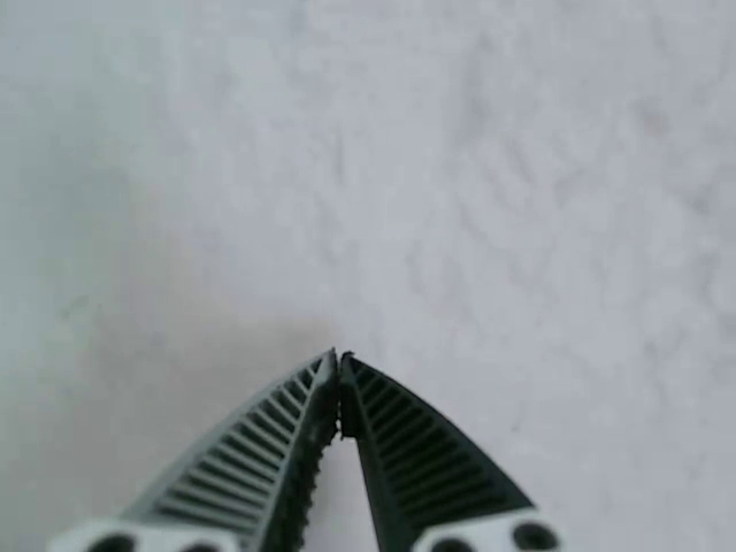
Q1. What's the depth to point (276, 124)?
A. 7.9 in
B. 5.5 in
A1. B. 5.5 in

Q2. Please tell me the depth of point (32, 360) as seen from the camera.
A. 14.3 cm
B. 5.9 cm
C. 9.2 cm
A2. A. 14.3 cm

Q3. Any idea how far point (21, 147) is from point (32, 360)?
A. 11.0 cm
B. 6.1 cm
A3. B. 6.1 cm

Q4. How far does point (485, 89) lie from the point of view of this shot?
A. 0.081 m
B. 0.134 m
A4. B. 0.134 m

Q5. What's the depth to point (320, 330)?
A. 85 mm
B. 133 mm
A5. B. 133 mm

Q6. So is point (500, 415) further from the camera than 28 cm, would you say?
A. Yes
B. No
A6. B. No

